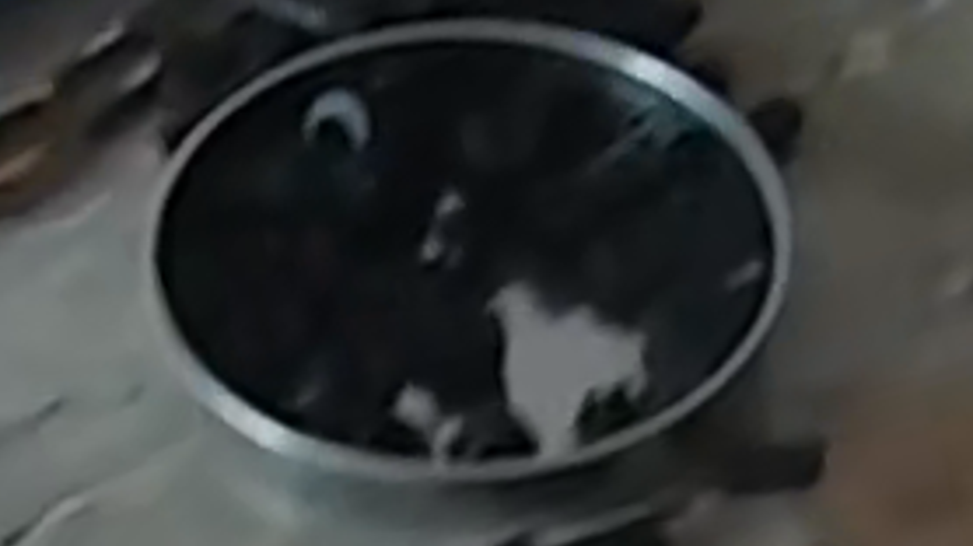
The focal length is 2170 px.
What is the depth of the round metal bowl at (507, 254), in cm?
48.8
